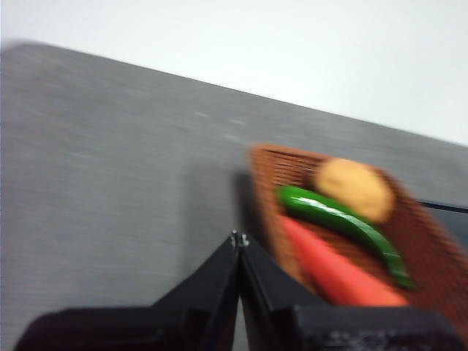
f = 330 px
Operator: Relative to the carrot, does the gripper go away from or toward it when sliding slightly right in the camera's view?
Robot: toward
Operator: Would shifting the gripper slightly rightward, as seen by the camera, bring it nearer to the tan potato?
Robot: yes
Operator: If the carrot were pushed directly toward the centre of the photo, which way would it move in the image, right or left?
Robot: left
